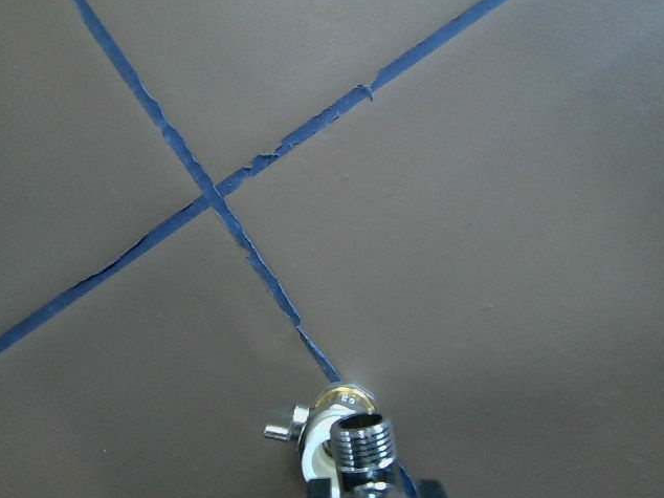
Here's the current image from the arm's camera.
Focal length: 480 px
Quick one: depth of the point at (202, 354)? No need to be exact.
The point at (202, 354) appears at a camera distance of 32 cm.
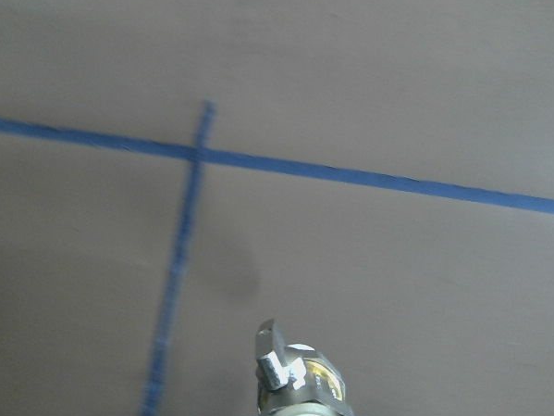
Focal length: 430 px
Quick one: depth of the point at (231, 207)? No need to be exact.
The point at (231, 207) appears at a camera distance of 30 cm.
